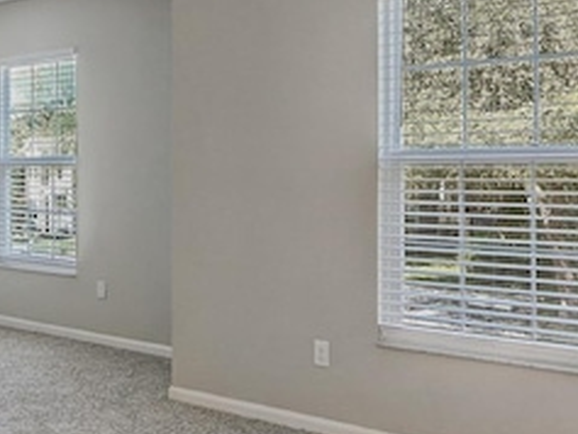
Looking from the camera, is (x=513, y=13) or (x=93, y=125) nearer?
(x=513, y=13)

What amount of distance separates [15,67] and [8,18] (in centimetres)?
38

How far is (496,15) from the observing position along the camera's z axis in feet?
10.8

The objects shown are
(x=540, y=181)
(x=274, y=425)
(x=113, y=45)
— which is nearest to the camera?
(x=540, y=181)

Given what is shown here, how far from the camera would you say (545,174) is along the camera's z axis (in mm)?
3252

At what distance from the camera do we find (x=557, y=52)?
319 cm

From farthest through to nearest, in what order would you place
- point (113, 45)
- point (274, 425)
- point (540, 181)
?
1. point (113, 45)
2. point (274, 425)
3. point (540, 181)

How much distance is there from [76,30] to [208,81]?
1942 mm

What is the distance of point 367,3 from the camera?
3.56m

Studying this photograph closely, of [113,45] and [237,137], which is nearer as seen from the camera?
[237,137]

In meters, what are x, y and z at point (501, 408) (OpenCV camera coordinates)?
(0.80, 0.73, 3.37)

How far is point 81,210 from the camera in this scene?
5582 millimetres

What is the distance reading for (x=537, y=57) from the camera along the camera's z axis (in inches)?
127

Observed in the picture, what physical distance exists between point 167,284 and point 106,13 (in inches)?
74.5

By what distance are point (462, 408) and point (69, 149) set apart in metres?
3.41

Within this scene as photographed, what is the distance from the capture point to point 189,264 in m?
4.18

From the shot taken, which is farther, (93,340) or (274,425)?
(93,340)

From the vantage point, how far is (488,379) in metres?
3.39

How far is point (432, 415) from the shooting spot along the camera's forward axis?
11.6 ft

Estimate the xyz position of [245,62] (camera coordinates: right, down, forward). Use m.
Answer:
(-0.22, -0.76, 3.91)

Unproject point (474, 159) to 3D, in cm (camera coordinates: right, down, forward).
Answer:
(73, -24, 338)

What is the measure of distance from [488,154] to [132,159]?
269cm

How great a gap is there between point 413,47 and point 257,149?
88 cm
